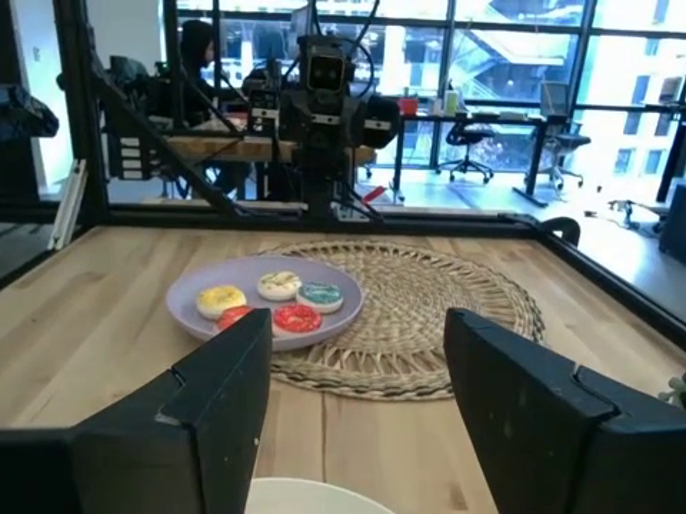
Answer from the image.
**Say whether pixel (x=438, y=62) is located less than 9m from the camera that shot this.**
Yes.

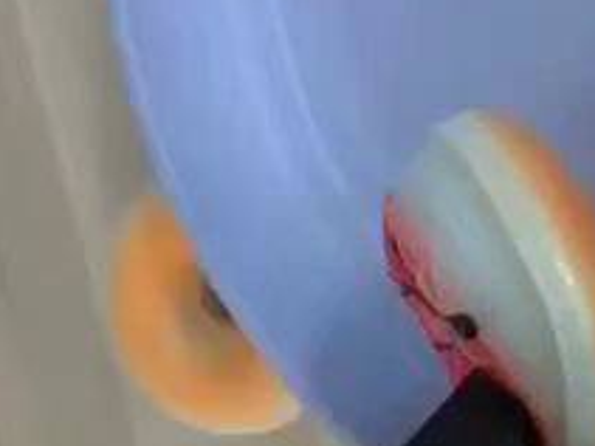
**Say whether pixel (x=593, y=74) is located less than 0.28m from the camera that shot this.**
Yes.

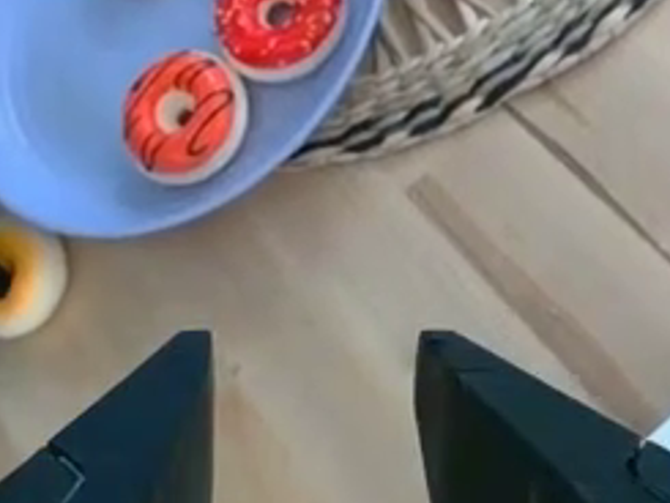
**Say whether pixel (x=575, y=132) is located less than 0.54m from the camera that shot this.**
Yes.

